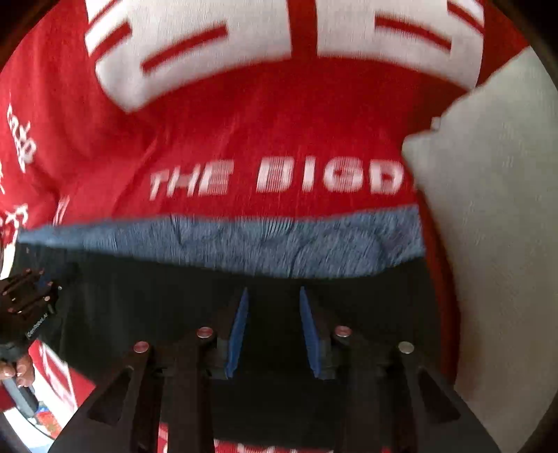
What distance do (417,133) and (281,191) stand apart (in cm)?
13.4

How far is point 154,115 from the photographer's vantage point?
153mm

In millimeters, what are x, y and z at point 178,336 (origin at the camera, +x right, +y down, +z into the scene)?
(-66, 68, 125)

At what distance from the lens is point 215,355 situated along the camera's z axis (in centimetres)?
7.0

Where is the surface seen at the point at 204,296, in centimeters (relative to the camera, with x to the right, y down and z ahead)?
(-4.6, 3.9, 13.2)

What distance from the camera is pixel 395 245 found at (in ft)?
0.410

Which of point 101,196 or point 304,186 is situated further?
point 101,196

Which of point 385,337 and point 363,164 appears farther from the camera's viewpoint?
point 363,164

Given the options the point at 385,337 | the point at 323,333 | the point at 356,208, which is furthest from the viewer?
the point at 356,208

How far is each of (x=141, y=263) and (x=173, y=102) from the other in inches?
5.47

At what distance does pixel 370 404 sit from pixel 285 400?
84 mm

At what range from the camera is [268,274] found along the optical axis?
13.1cm

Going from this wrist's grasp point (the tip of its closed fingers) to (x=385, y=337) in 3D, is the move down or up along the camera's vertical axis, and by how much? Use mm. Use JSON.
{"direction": "down", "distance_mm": 23}

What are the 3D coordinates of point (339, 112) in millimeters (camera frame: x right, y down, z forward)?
(53, -102, 147)

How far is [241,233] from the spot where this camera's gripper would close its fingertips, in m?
0.048

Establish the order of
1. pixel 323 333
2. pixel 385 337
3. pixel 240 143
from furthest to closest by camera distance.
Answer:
pixel 240 143
pixel 385 337
pixel 323 333

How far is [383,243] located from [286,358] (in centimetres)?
9.4

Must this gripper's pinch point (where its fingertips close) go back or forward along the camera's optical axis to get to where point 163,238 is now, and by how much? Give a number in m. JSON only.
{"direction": "forward", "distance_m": 0.025}

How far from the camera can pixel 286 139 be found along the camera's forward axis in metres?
0.164

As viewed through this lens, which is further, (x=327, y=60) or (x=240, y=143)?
(x=240, y=143)

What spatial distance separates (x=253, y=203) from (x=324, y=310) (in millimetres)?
92

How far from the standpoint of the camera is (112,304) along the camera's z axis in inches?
5.64

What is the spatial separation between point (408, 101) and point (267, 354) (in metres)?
0.212

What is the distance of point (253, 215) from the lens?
151 millimetres

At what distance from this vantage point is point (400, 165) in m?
0.146

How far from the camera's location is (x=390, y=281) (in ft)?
0.389

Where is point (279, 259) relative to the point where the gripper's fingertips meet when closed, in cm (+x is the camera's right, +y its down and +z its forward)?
(0.2, -2.2, 0.4)
